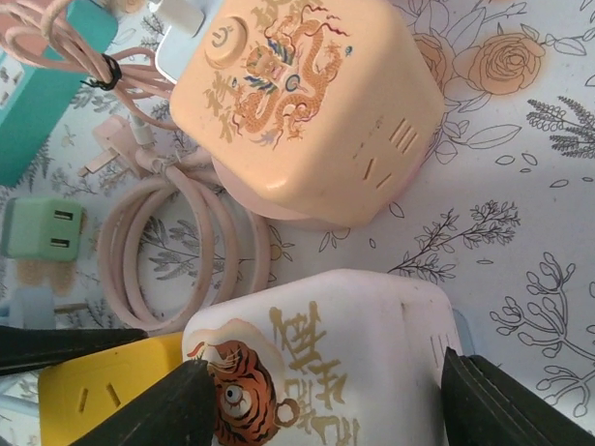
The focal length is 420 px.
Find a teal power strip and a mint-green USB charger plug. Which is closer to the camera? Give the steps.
Teal power strip: pixel (17, 109), depth ≈ 28.8 cm
Mint-green USB charger plug: pixel (44, 219), depth ≈ 25.7 cm
Depths: 25.7 < 28.8
Closer to the camera: mint-green USB charger plug
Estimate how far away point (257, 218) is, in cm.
20.4
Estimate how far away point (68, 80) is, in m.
0.29
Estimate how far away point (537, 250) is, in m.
0.15
